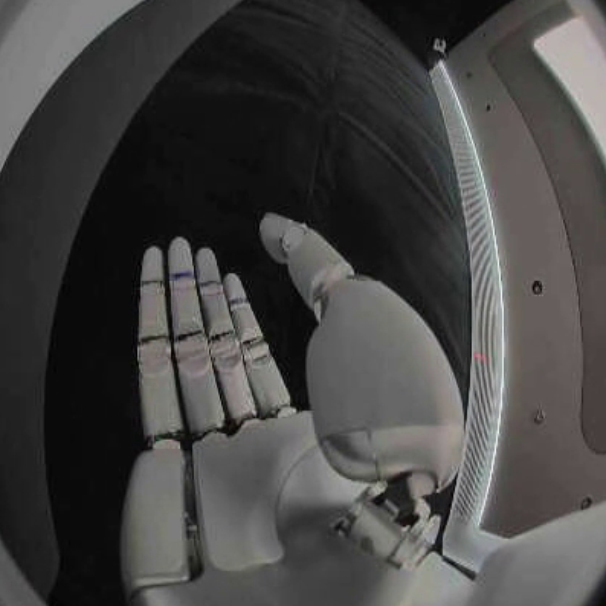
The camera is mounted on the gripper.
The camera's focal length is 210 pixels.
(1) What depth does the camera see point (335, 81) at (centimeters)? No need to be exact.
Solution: 82
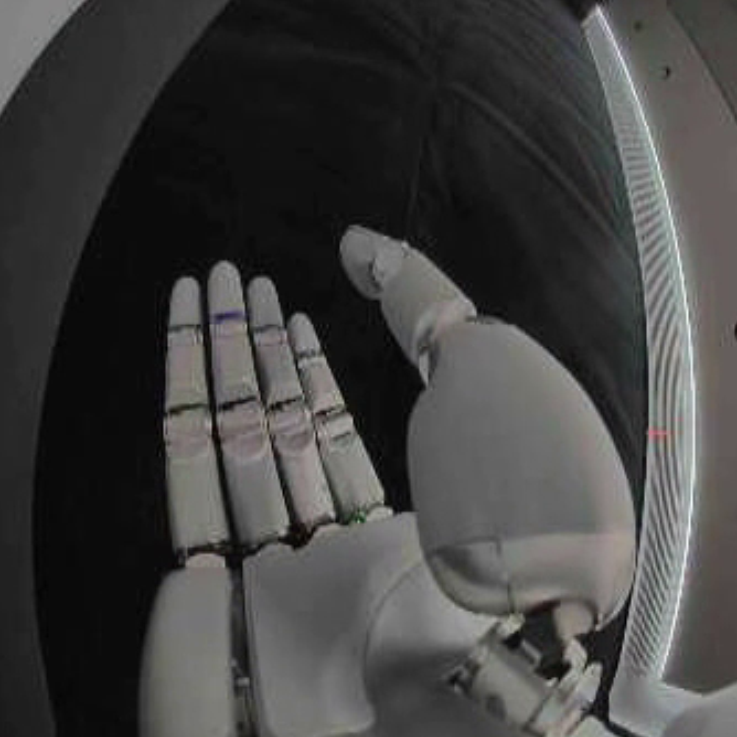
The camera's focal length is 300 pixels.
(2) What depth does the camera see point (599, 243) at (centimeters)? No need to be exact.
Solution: 92
